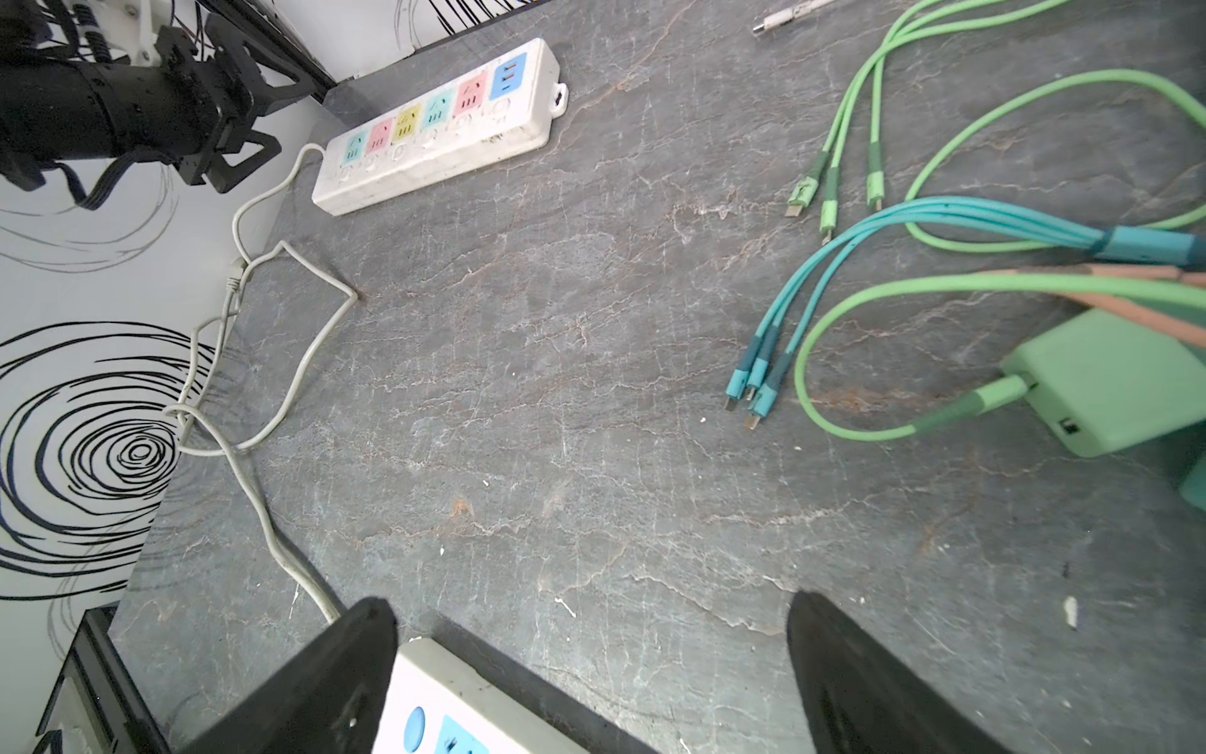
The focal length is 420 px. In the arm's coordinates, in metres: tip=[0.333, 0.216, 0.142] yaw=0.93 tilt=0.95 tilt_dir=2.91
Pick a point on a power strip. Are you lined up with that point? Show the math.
Power strip: at (483, 119)
Where the gripper would land if it went straight down: (718, 578)
Offset right in the image ≈ -0.145 m
Offset up in the image ≈ 0.323 m
Image right, in the arm's axes = (cos(yaw), sin(yaw)) = (cos(0.93), sin(0.93)) = (0.598, 0.802)
Image up, in the arm's axes = (-sin(yaw), cos(yaw)) = (-0.802, 0.598)
Move = offset right × image right + offset up × image up = -0.145 × (0.598, 0.802) + 0.323 × (-0.802, 0.598) = (-0.346, 0.077) m
Target = tip + move = (0.333, 0.216) + (-0.346, 0.077) = (-0.013, 0.293) m
Distance to move = √((-0.346)² + 0.077²) = 0.354 m
Lined up (within 0.02 m)? 0.354 ≥ 0.02, so no
